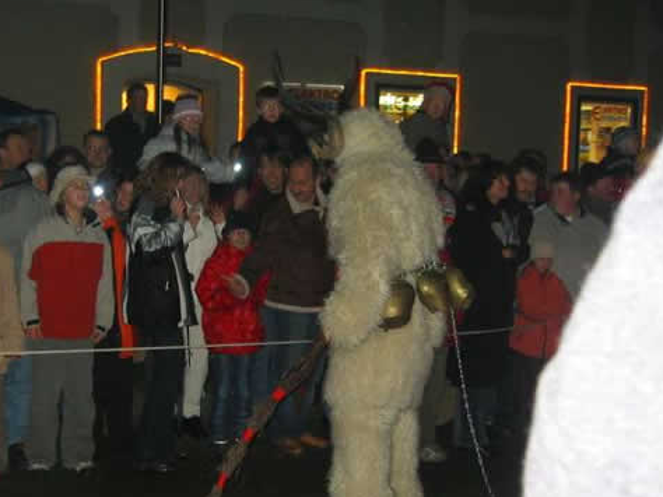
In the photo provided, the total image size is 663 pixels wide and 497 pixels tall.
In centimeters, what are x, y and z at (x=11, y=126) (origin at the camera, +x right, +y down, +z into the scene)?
(-298, -114, 1090)

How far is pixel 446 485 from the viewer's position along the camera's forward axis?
7441mm

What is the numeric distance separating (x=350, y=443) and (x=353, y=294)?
0.77m

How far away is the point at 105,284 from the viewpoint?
24.8 feet

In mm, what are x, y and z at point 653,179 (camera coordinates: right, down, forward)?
(286, -60, 1071)

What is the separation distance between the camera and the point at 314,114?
6.46 metres

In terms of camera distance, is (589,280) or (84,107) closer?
(589,280)

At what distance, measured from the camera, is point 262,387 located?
26.7 ft

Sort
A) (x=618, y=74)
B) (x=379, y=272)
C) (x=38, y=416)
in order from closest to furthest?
(x=379, y=272) < (x=38, y=416) < (x=618, y=74)

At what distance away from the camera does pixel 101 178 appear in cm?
863

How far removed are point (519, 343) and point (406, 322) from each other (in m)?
2.78

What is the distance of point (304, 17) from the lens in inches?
614

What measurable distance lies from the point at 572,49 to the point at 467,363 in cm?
997

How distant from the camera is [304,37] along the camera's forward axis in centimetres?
1556

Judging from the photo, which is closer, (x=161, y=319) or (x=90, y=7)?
(x=161, y=319)

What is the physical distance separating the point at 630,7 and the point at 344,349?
1303 cm

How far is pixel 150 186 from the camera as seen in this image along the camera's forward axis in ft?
25.5

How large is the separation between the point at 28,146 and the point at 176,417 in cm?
256

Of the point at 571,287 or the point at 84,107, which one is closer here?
the point at 571,287

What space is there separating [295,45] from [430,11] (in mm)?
2092

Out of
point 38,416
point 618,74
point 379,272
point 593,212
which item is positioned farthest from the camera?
point 618,74

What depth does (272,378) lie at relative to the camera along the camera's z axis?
26.7 feet

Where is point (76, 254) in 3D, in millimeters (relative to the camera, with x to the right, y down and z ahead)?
(-1627, 34, 7439)
